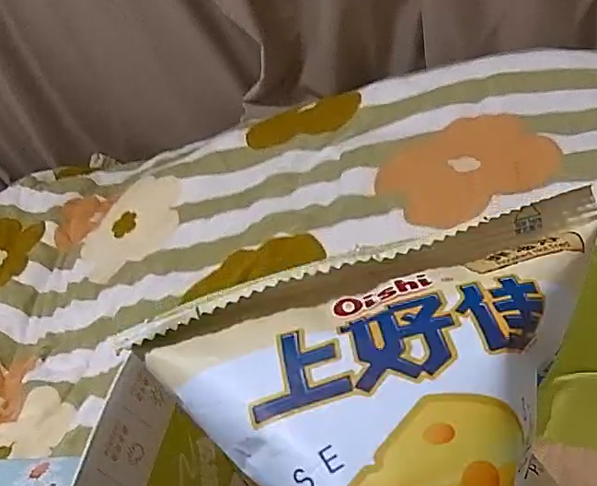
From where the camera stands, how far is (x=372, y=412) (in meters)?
0.090

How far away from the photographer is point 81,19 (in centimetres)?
135.0

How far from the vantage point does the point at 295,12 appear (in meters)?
1.225

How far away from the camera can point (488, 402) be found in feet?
0.286

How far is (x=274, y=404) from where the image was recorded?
0.098 metres

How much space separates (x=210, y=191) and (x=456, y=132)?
0.481 metres

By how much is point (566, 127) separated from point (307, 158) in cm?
45.7

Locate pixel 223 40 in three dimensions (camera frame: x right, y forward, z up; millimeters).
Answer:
(-199, 1313, 495)

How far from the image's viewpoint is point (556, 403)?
246 mm

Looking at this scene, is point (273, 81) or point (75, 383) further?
point (273, 81)

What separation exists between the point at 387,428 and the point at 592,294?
162mm

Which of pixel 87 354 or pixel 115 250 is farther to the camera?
pixel 115 250

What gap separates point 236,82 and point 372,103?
0.444 meters

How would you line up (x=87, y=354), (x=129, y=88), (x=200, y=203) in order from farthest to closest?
(x=129, y=88)
(x=200, y=203)
(x=87, y=354)

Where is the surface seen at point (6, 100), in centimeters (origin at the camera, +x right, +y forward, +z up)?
(-87.8, 149.9, 46.8)

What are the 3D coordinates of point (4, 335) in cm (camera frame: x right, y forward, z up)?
(-62.8, 107.1, -14.6)

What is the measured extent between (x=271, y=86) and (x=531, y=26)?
1.934 ft

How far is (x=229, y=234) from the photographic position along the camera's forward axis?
0.957 m

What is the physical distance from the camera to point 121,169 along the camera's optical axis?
1520mm

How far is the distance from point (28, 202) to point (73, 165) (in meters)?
0.261

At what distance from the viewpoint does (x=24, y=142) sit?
1596mm

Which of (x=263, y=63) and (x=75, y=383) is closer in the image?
(x=75, y=383)

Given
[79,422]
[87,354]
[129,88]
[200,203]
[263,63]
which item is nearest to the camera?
[79,422]
